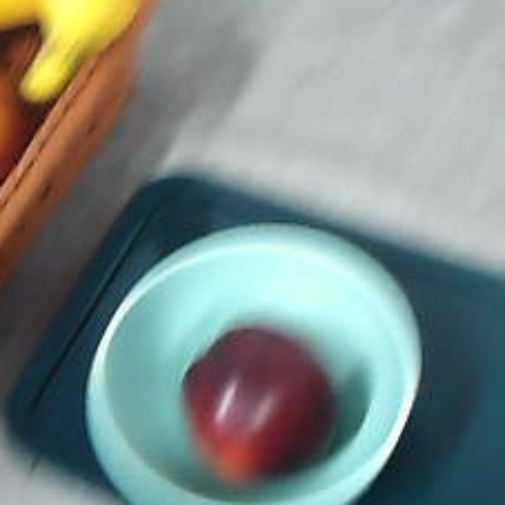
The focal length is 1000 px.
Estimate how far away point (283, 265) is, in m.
0.397
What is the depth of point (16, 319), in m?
0.470
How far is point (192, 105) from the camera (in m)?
0.503
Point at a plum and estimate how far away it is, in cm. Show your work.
Location: (259, 403)
Edge pixels: (240, 327), (276, 474)
Apparent span = √((276 − 240)² + (474 − 327)²) = 151 px
Actual span ≈ 5.7 cm
Distance = focal length × actual span / apparent span = 1000 × 5.7 / 151 = 37.7 cm
